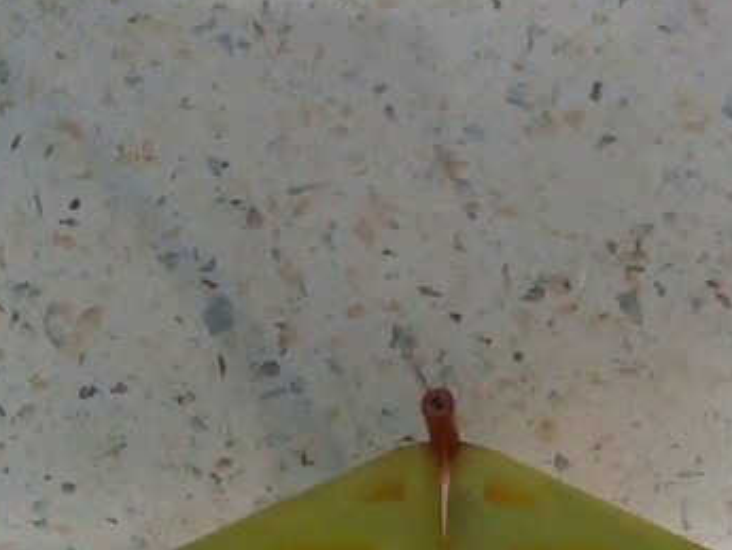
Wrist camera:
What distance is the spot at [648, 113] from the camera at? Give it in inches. around 4 in
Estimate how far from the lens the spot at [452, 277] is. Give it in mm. around 107 mm
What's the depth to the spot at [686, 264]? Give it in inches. around 4 in
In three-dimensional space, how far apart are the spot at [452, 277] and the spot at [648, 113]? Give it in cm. around 3 cm
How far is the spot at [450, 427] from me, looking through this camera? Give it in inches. around 4 in
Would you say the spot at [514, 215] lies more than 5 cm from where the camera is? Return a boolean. true
